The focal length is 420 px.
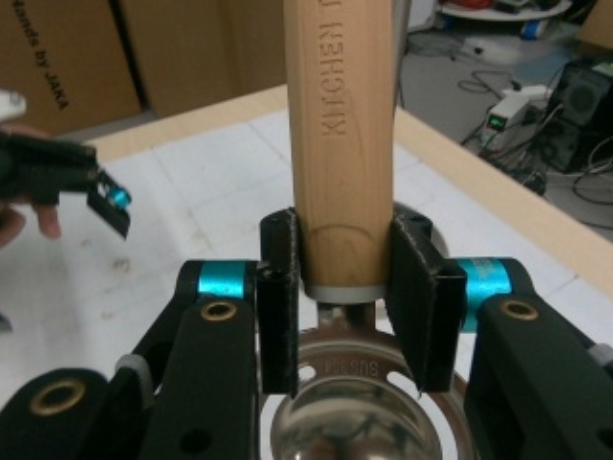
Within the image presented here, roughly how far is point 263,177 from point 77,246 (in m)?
0.200

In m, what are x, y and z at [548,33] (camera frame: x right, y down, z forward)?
(1.538, -1.248, 2.659)

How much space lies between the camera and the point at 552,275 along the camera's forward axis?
35.3 cm

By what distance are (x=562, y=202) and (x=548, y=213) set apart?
3.988ft

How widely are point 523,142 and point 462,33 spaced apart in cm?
138.5

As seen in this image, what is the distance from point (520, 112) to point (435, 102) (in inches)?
18.55

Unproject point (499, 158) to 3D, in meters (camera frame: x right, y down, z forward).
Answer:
(0.739, -0.276, 1.611)

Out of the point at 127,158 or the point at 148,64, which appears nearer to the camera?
the point at 127,158

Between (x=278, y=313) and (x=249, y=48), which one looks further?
(x=249, y=48)

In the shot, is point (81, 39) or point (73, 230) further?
point (81, 39)

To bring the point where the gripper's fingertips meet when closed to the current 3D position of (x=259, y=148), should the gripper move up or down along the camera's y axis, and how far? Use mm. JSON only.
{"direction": "up", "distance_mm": 108}

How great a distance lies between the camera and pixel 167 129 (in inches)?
22.61

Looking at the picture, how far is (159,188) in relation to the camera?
45.3cm

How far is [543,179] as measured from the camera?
59.13 inches

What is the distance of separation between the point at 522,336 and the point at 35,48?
1879 mm

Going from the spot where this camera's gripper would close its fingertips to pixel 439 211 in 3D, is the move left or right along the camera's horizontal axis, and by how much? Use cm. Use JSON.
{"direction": "right", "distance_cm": 12.6}

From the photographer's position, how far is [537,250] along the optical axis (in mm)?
374

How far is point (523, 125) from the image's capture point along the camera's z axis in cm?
170.7

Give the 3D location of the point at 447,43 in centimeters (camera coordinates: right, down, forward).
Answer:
(86.0, -114.3, 255.2)

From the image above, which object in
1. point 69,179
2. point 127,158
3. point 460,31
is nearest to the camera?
point 69,179

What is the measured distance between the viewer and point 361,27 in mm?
87

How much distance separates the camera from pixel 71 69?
1584 mm

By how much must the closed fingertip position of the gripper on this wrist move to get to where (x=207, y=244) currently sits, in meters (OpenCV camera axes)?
(-0.100, 0.005, 0.278)

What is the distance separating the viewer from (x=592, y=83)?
4.462ft

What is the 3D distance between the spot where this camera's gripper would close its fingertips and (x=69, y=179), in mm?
248

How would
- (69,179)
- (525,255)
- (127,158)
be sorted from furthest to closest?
(127,158) → (525,255) → (69,179)

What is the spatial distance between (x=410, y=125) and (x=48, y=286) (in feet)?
1.530
